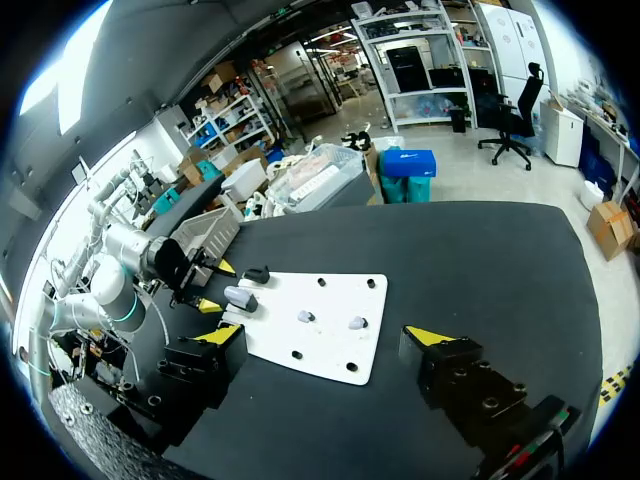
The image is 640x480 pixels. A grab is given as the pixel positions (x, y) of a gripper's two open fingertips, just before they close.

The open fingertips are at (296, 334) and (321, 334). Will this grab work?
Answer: No

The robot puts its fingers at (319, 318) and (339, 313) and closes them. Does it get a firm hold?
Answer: No

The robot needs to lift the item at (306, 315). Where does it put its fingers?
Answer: [[297, 322], [322, 320]]

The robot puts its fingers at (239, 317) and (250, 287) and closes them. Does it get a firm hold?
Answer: Yes

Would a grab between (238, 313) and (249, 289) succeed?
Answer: Yes

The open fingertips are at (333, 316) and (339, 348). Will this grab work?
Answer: No

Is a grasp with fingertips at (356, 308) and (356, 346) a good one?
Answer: Yes

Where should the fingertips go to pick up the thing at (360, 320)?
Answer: [[355, 315], [364, 336]]

